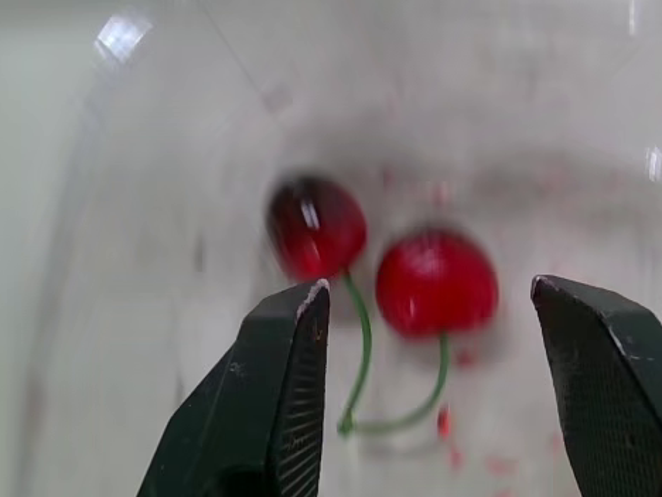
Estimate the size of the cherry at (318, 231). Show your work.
Actual span ≈ 2.7 cm
Edge pixels: (295, 178), (337, 273)
Span in pixels = √((337 - 295)² + (273 - 178)²) = 104 px
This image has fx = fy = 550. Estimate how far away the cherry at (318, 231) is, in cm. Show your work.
Distance from the camera = focal length · actual span / span in pixels = 550 · 2.7 / 104 = 14.3 cm
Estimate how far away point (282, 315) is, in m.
0.08
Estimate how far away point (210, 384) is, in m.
0.07
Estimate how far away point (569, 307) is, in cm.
8.4
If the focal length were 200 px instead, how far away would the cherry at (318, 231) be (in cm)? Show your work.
Distance from the camera = focal length · actual span / span in pixels = 200 · 2.7 / 104 = 5.2 cm
